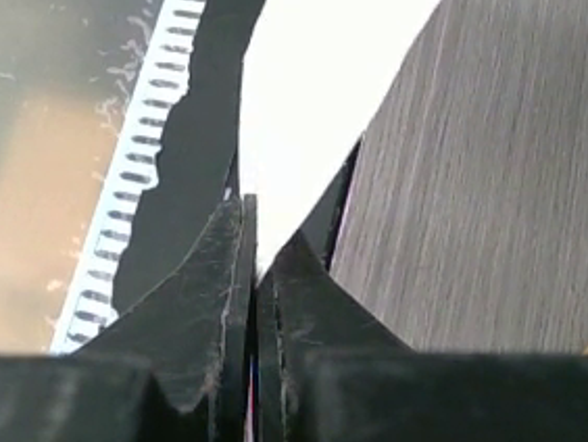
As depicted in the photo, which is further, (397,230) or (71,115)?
(71,115)

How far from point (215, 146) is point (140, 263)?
0.07 meters

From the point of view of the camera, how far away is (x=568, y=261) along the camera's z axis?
393 millimetres

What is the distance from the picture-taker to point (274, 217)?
0.13m

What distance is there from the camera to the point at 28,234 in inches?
17.40

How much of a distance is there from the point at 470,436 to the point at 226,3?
0.44 meters

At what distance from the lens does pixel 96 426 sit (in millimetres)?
34

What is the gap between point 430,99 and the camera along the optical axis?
42.2cm

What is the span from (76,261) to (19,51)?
135 mm

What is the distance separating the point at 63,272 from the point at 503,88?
248 mm

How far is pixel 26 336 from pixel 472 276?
22.9 cm

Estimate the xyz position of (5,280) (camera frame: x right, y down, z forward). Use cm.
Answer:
(-15.5, 3.1, 43.8)

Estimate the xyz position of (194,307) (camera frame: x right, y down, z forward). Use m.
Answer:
(-0.012, 0.010, 0.097)

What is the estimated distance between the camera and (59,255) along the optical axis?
1.430 ft

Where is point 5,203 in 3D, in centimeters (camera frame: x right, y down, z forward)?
(-16.0, -1.0, 44.8)

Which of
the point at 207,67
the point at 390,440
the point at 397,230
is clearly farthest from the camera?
the point at 207,67

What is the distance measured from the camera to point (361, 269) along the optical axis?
40.8 cm

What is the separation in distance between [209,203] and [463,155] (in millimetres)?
132

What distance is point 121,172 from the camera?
1.447 feet

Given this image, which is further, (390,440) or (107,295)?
(107,295)

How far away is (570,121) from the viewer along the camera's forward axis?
0.41m

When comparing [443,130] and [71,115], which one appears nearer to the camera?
[443,130]

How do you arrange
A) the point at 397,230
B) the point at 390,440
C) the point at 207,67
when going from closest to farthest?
the point at 390,440 → the point at 397,230 → the point at 207,67
